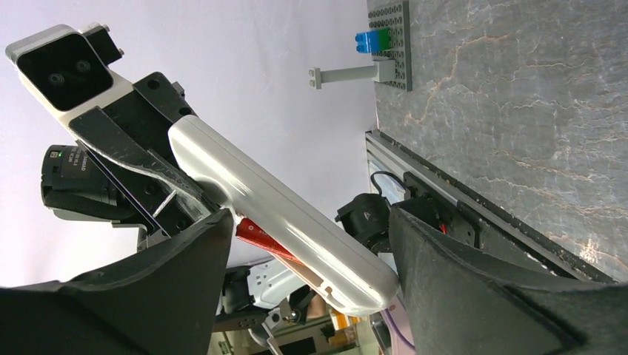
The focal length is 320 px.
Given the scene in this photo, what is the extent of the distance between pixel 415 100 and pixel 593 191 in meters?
0.283

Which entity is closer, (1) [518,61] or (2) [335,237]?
(2) [335,237]

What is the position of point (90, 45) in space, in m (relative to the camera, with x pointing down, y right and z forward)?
(-0.087, -0.146, 0.209)

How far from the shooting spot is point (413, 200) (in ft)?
1.629

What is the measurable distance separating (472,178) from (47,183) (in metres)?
0.439

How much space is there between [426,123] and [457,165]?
8.8 centimetres

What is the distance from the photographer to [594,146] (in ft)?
0.793

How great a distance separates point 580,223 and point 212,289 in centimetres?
30.4

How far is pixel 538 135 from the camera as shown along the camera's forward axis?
0.290 metres

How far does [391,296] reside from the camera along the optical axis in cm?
13.0

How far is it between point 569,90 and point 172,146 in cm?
29.3

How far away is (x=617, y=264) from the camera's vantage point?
0.811ft

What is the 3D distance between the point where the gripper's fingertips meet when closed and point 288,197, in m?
0.015

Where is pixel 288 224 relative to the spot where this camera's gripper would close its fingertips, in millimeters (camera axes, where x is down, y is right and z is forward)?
(3, -9, -12)

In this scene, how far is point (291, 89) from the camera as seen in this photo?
2.249 feet

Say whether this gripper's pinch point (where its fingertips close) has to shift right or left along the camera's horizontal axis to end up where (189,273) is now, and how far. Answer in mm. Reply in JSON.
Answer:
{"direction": "left", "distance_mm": 36}

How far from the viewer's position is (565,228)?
28.4cm

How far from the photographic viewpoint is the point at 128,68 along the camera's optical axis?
60.8 cm

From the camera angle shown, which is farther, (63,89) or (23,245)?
(23,245)

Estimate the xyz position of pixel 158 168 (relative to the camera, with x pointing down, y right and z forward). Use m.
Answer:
(-0.005, -0.083, 0.173)

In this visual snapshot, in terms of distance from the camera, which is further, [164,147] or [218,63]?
[218,63]

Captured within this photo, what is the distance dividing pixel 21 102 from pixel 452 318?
79.7 cm

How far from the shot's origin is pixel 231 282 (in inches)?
21.10

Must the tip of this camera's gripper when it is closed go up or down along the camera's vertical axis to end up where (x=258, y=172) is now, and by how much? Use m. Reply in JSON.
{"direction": "up", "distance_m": 0.020}

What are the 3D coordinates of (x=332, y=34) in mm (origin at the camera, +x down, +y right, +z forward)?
(-297, 41, 657)

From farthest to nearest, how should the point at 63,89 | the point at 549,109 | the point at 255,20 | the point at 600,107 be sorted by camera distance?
the point at 255,20, the point at 549,109, the point at 600,107, the point at 63,89

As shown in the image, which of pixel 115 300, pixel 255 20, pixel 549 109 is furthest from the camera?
pixel 255 20
